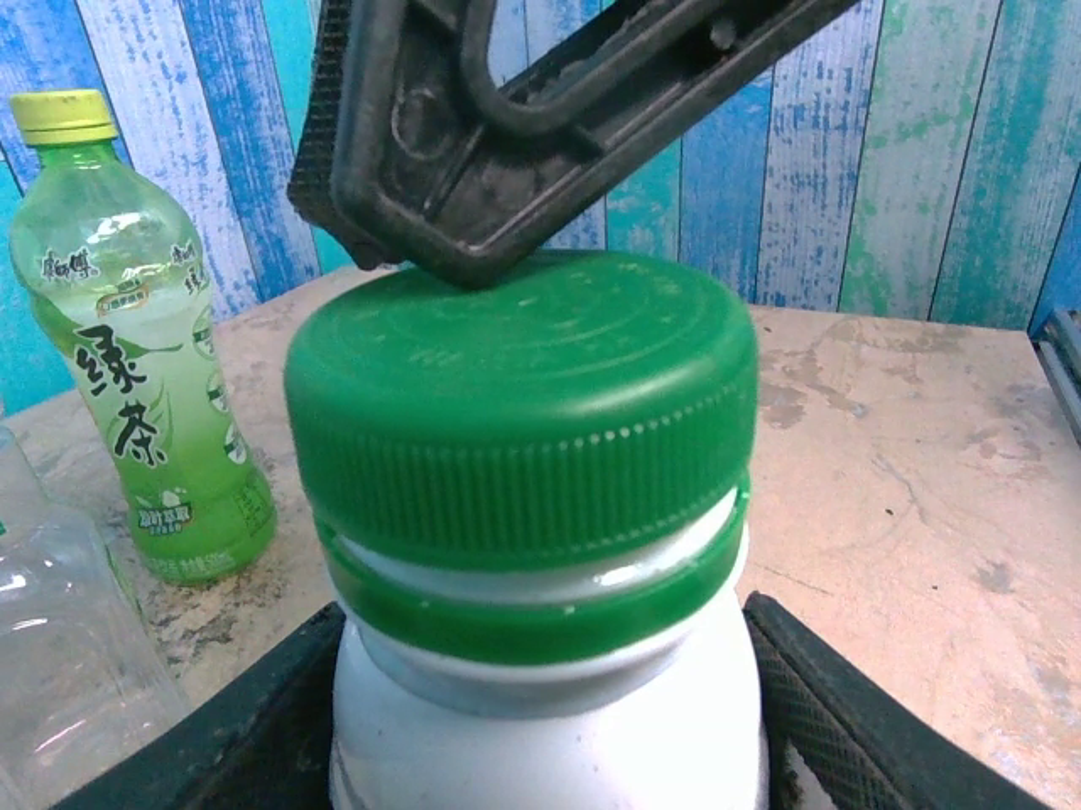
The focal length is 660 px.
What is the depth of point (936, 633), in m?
0.274
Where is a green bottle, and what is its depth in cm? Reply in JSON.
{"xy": [107, 252], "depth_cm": 24.9}
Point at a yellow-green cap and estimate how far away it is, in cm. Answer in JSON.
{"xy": [54, 117], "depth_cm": 23.7}
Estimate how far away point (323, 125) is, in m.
0.075
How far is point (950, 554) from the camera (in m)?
0.315
